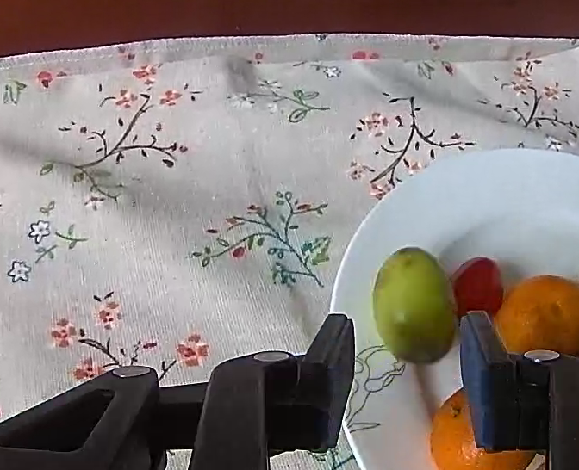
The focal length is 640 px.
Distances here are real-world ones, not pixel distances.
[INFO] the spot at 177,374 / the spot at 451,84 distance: 20.0 centimetres
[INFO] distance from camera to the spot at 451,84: 31.1 centimetres
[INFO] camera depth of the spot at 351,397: 19.1 centimetres
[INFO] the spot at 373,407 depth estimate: 19.2 centimetres
